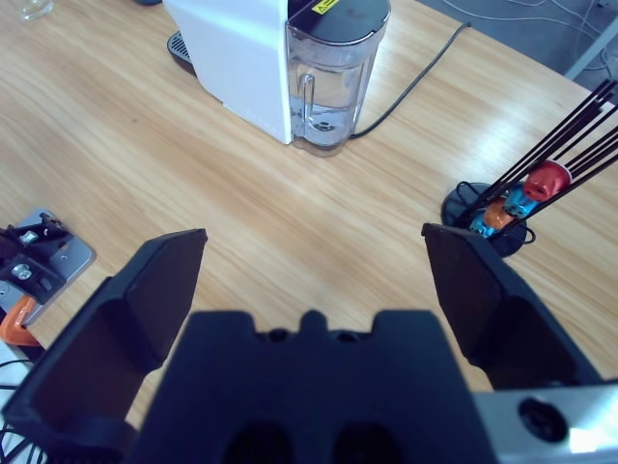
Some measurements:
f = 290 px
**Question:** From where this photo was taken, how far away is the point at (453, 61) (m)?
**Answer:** 0.490

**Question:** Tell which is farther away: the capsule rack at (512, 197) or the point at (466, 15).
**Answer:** point at (466, 15)

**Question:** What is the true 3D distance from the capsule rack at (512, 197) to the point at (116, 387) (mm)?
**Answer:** 338

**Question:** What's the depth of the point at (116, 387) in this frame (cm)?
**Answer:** 7.3

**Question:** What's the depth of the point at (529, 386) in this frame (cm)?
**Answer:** 6.7

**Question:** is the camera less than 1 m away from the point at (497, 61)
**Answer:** yes

